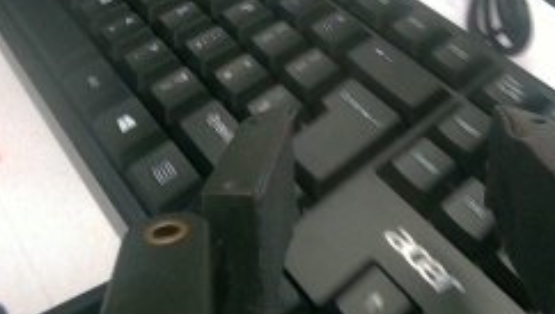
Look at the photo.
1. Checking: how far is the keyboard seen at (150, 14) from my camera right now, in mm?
192 mm
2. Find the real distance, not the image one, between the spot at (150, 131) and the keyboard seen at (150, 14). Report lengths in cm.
5.7 cm
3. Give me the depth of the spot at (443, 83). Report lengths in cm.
15.7 cm
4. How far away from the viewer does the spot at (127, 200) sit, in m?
0.152 m
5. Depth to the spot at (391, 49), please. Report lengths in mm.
165 mm
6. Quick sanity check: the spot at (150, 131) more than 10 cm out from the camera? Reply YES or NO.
YES
